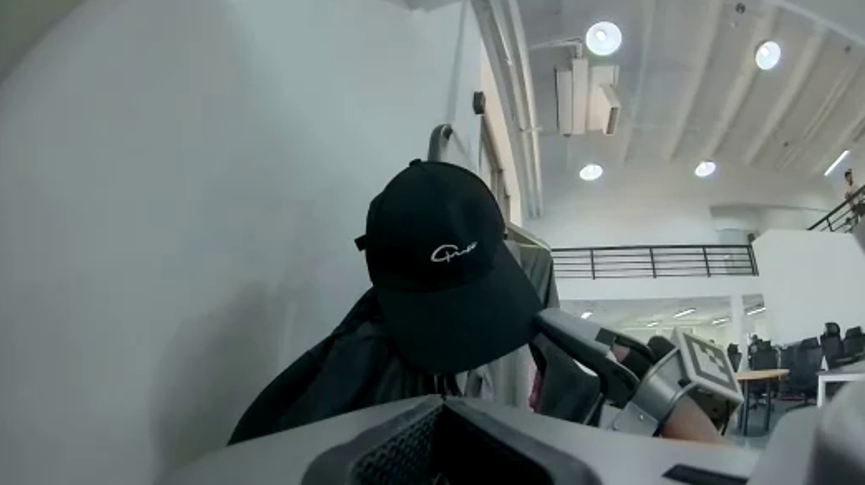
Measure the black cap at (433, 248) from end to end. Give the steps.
Physical span ≈ 19.8 cm
Opposite edges: (400, 174), (485, 363)
Span in the image = √((485 − 400)² + (363 − 174)²) = 207 px
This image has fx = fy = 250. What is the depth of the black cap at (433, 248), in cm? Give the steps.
Distance from the camera = focal length × physical span / span in the image = 250 × 19.8 / 207 = 23.9 cm
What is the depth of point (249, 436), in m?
0.172
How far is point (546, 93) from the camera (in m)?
3.494
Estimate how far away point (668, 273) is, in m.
4.589
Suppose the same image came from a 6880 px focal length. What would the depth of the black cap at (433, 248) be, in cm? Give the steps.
Distance from the camera = focal length × physical span / span in the image = 6880 × 19.8 / 207 = 658.1 cm
